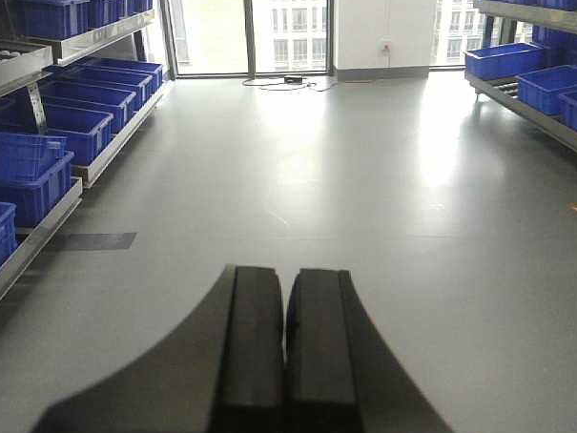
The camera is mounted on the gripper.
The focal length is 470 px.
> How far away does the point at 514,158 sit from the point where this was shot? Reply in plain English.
The estimated depth of the point at 514,158 from the camera is 102.2 in.
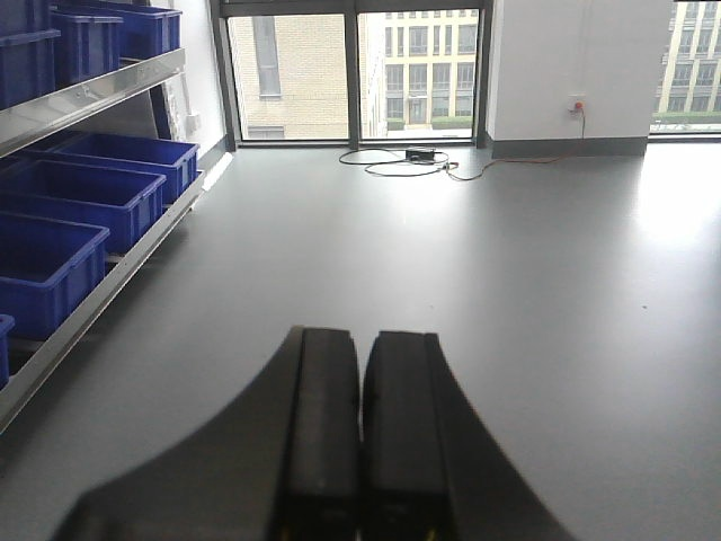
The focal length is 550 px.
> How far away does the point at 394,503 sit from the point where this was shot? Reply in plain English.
The estimated depth of the point at 394,503 from the camera is 3.2 in.
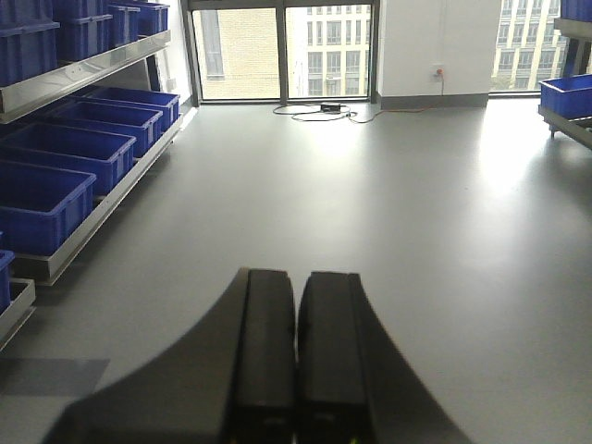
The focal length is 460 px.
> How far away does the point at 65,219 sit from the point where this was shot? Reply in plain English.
The estimated depth of the point at 65,219 from the camera is 61.3 in.
